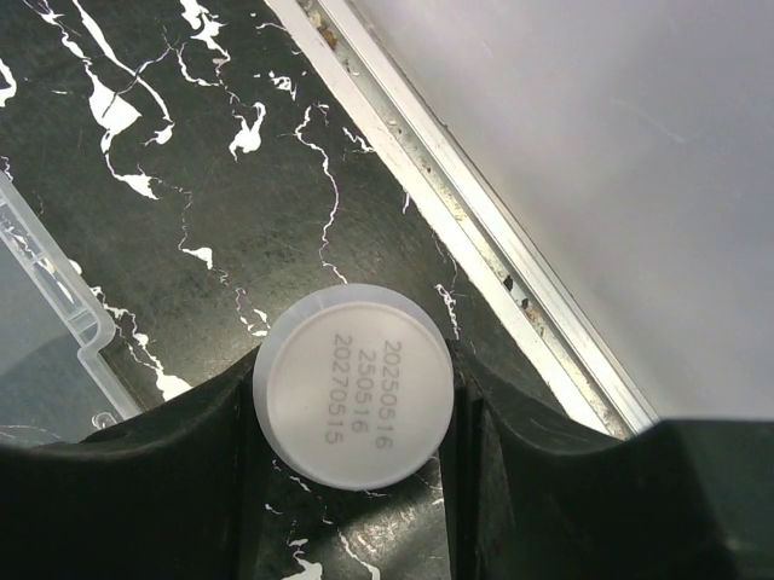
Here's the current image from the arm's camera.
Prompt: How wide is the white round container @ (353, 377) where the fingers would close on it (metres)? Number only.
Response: 0.042

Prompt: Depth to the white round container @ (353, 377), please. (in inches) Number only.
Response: 3.8

